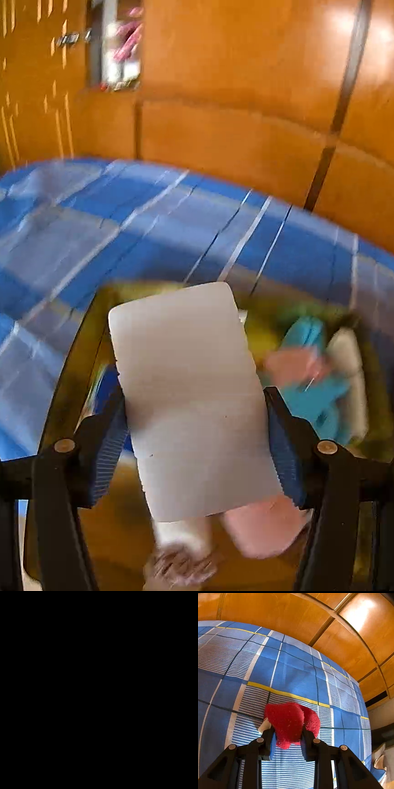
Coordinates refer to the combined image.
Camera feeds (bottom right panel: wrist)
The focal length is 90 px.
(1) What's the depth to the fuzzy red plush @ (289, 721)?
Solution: Around 3.7 in.
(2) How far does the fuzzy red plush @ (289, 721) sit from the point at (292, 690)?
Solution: About 2.8 in, straight-line.
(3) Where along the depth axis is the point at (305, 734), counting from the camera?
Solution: Somewhere near 3.4 in.
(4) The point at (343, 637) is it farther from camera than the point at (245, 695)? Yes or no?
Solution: Yes
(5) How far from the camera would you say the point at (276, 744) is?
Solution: 3.7 in from the camera.
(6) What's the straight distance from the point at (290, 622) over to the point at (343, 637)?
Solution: The distance is about 8.2 in.
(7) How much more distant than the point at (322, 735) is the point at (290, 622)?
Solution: It's 4.3 in deeper.
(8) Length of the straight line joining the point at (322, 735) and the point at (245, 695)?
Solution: About 5.4 in.
